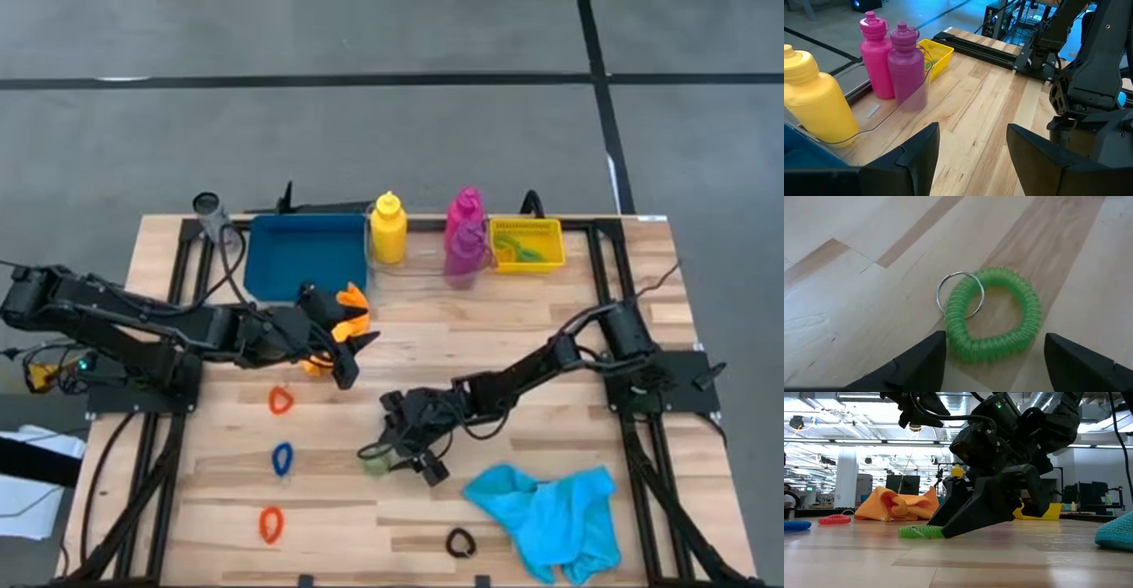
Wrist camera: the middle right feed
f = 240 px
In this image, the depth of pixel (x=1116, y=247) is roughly 15.0 centimeters.
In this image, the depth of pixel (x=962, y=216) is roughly 16.5 centimeters.
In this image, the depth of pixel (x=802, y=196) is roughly 17.3 centimeters.
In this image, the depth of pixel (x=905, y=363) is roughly 7.5 centimeters.
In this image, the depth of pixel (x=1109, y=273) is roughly 13.8 centimeters.
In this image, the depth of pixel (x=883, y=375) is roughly 6.7 centimeters.
